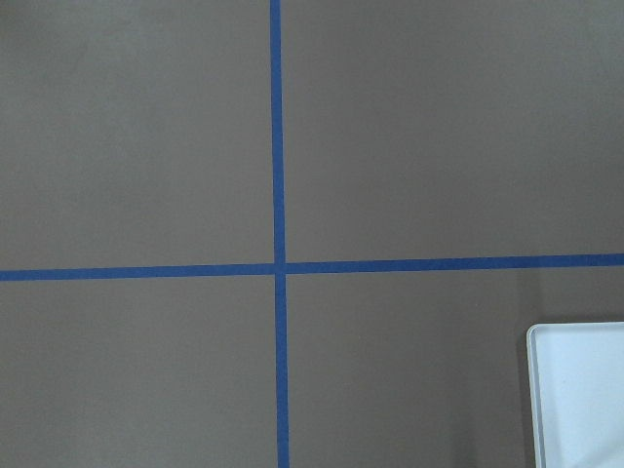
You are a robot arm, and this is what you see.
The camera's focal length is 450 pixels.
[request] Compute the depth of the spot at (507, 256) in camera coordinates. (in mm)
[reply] 384
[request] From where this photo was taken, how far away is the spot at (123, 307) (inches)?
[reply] 16.3
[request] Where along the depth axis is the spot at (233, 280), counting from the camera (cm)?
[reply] 40.7
